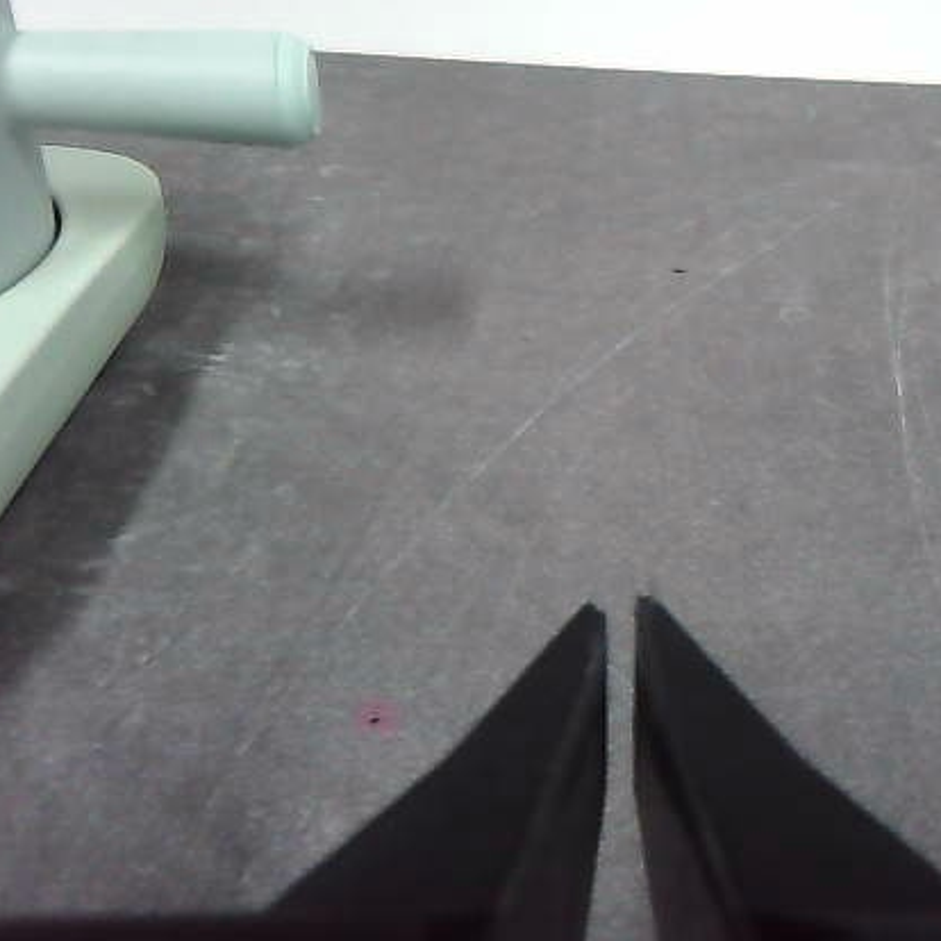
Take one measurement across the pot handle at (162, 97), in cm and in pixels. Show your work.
Physical size ≈ 2.8 cm
Endpoints: (161, 135), (166, 33)
Size in pixels = √((166 − 161)² + (135 − 33)²) = 102 px
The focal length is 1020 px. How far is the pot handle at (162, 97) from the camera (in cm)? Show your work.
Distance = focal length × physical size / size in pixels = 1020 × 2.8 / 102 = 28.0 cm
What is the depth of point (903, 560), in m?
0.307
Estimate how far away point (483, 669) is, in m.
0.262
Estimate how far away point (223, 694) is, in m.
0.250
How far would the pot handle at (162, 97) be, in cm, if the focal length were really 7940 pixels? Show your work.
Distance = focal length × physical size / size in pixels = 7940 × 2.8 / 102 = 218.0 cm
